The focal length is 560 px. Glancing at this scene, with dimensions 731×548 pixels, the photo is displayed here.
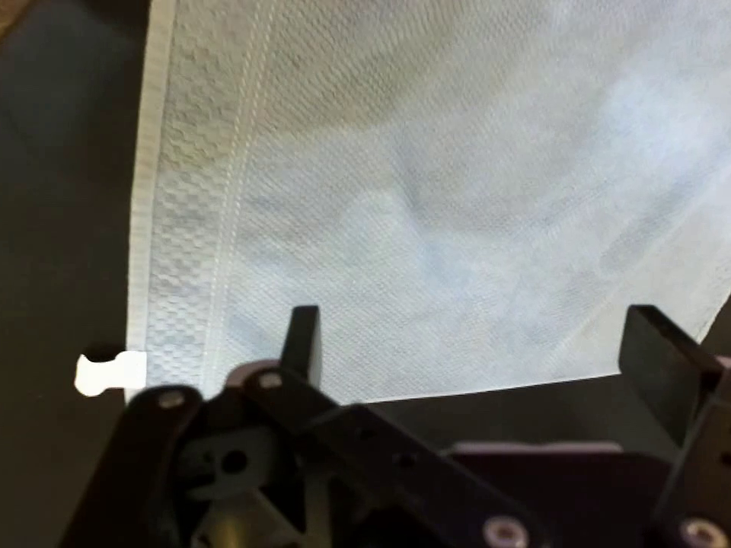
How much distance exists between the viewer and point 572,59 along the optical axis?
41.0cm

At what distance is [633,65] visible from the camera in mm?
431

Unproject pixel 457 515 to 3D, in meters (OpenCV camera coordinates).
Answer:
(0.012, 0.031, 0.071)

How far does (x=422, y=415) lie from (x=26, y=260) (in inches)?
14.83

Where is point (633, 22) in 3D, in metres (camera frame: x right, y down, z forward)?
(0.199, -0.187, 0.412)

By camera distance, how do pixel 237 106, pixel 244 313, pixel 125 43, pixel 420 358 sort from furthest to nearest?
pixel 420 358 → pixel 244 313 → pixel 237 106 → pixel 125 43

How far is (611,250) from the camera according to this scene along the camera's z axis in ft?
1.741

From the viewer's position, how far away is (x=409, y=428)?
56.8cm

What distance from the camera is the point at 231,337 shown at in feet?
1.420

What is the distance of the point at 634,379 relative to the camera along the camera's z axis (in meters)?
0.149

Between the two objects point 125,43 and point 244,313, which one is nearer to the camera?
point 125,43

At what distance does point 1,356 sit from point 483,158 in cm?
36.9

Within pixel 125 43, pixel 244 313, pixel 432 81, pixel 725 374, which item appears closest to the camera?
pixel 725 374

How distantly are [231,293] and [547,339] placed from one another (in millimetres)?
329

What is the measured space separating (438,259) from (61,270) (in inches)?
10.87

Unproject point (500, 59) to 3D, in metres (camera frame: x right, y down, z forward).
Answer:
(0.094, -0.150, 0.389)

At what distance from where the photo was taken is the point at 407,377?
52.7cm

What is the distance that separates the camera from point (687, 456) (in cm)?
8.5

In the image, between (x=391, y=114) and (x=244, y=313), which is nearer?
(x=391, y=114)

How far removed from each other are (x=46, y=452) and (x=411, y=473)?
444mm

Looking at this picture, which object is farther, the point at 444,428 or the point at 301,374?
the point at 444,428

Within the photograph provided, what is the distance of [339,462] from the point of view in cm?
8.8

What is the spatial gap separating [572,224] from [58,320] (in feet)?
1.363
